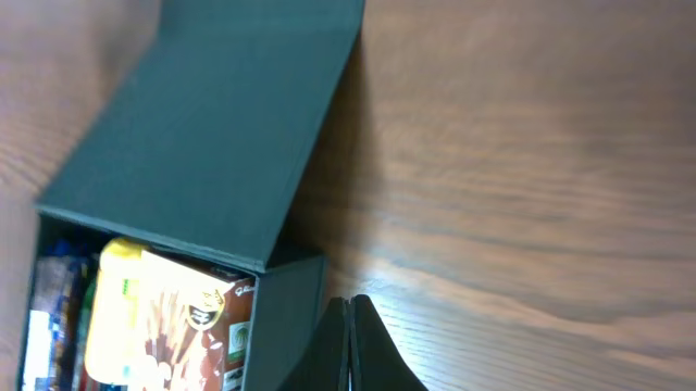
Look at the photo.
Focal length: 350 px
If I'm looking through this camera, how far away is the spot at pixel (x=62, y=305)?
243 mm
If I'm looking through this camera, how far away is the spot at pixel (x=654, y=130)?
188 mm
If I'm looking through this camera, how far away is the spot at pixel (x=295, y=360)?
234 mm
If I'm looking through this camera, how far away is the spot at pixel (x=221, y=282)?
179 mm
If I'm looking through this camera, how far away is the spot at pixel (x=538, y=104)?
208 mm
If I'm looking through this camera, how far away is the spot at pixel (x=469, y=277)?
219 mm
